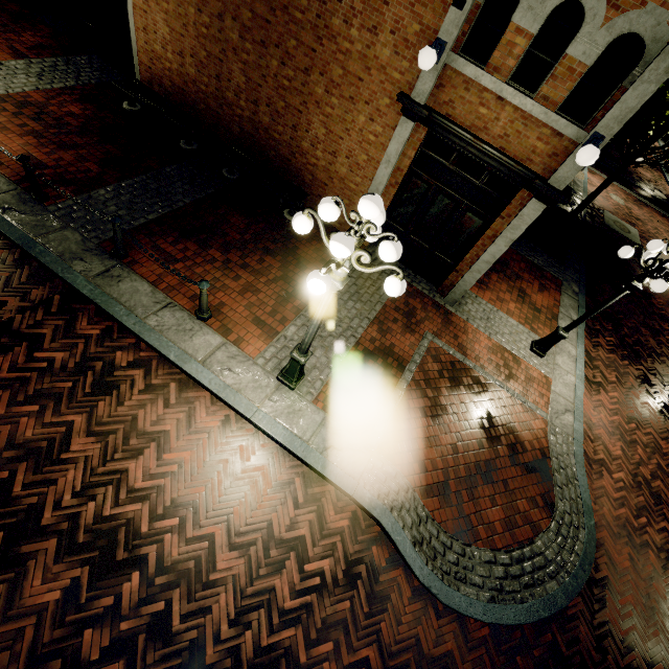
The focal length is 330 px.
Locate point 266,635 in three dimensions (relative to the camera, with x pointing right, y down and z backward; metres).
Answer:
(-0.83, 3.64, -4.05)

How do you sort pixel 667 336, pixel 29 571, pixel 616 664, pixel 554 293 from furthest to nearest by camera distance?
pixel 667 336 > pixel 554 293 > pixel 616 664 > pixel 29 571

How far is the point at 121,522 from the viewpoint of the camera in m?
4.22

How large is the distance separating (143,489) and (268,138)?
811 centimetres

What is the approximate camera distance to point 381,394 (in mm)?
6438

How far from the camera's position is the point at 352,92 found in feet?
22.5

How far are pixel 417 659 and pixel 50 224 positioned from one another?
913 cm

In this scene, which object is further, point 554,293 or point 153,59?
point 554,293

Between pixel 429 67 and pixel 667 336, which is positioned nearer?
pixel 429 67

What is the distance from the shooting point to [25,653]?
3.39m

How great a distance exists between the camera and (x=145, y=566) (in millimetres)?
4059

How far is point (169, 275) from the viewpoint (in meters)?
6.43

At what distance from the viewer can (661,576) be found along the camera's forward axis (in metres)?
6.29

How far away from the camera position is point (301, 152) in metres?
8.21

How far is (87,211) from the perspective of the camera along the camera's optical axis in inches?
261

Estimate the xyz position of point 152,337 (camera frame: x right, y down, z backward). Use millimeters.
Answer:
(-3038, 44, -5570)

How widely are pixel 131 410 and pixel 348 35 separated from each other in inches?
301

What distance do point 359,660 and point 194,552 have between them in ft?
8.09

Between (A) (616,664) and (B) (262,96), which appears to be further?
(B) (262,96)

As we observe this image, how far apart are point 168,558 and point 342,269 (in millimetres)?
4154

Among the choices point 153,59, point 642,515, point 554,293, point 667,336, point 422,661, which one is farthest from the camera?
point 667,336

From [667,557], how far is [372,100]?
425 inches

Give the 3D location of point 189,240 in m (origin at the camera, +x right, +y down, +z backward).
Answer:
(-3.07, -1.98, -7.09)
